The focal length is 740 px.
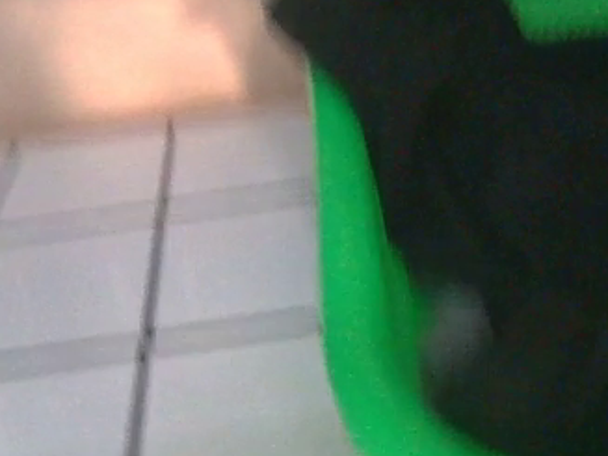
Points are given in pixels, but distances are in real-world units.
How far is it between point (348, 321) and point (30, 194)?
1.004 feet

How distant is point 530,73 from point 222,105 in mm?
228

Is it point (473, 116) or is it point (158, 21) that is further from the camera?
point (158, 21)

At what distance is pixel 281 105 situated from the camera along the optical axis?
0.498m

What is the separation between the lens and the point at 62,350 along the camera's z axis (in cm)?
32.3

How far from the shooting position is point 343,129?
0.818 feet

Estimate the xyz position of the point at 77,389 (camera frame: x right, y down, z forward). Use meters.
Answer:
(-0.093, 0.066, 0.304)

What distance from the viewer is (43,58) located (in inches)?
18.58

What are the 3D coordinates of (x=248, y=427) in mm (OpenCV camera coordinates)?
(-21, 75, 278)

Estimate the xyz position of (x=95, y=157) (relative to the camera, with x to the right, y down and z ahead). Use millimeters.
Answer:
(-128, -43, 458)

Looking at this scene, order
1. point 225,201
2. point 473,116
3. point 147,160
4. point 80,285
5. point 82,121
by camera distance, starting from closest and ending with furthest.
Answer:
point 473,116
point 80,285
point 225,201
point 147,160
point 82,121

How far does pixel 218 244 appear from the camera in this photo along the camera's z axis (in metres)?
0.371

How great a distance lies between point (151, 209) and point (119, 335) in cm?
9.6

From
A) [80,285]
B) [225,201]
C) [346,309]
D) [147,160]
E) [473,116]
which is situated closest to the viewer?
[346,309]

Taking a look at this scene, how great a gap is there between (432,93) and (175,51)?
0.230m

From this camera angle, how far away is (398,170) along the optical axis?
26.4 cm

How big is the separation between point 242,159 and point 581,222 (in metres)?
0.238

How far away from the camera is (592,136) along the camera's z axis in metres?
0.283

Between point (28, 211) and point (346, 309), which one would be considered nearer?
point (346, 309)

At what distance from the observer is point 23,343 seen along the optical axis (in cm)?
33.0

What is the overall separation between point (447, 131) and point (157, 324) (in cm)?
15.2

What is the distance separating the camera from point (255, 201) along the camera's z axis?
1.306 feet

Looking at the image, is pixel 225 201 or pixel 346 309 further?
pixel 225 201
